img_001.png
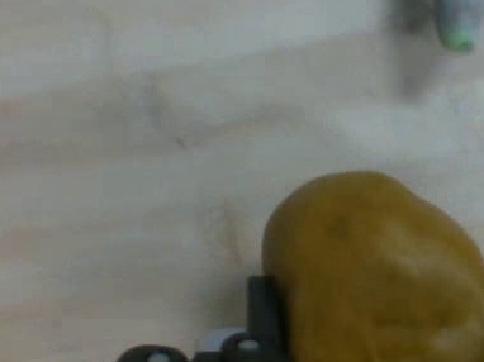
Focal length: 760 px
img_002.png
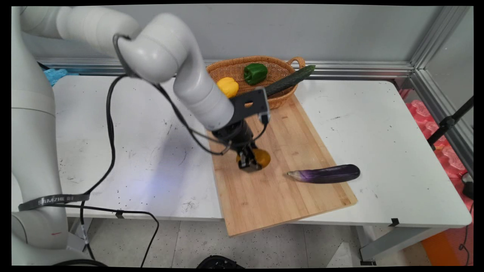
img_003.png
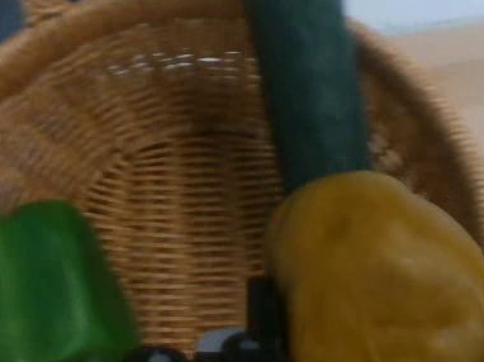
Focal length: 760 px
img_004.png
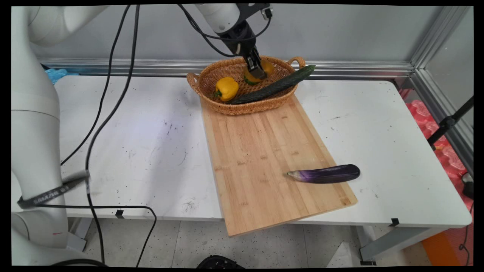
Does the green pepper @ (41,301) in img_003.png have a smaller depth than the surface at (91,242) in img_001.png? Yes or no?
No.

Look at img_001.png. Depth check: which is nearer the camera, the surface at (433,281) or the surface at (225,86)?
surface at (433,281)

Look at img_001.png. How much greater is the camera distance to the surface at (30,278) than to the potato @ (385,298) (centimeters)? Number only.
10.2

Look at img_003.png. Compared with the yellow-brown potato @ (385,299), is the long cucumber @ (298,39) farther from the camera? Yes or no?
Yes.

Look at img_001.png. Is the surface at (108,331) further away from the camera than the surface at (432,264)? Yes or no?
Yes.

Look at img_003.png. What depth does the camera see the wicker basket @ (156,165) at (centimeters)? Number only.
38.0

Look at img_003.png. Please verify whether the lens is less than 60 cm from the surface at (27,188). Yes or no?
Yes.

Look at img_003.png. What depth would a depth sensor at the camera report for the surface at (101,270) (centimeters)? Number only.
33.8

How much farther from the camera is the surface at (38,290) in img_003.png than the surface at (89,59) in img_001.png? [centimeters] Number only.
5.7

